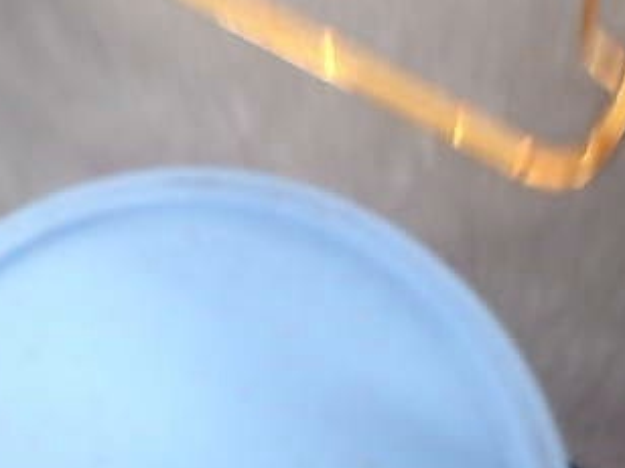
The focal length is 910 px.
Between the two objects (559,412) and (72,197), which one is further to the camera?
(559,412)

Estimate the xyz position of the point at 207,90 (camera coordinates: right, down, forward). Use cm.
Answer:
(-3.0, -4.2, 26.7)

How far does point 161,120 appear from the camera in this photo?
26.6cm

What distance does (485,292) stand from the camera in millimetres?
240

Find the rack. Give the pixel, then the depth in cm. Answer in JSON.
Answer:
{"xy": [554, 165], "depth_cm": 24.7}

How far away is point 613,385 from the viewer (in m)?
0.23

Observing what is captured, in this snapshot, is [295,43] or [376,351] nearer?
[376,351]

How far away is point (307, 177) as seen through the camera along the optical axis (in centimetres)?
25.6

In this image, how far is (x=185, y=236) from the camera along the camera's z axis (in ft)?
0.26

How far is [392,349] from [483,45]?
19.6 centimetres

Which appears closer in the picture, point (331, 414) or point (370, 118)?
point (331, 414)

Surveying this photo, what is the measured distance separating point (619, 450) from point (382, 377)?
16.9 cm

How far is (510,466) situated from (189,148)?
0.653ft

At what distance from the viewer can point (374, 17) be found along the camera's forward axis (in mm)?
266

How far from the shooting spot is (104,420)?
2.92 inches

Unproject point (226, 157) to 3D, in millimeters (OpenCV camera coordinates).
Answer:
(-25, -22, 260)

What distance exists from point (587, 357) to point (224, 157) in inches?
4.34

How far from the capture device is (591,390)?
0.757 feet
